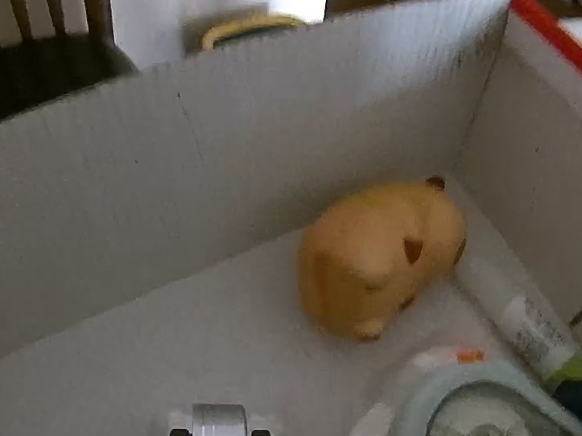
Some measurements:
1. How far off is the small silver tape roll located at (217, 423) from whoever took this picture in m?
0.131 meters
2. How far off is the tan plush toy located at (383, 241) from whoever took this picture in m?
0.201 meters
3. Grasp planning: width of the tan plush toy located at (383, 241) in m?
0.044 meters
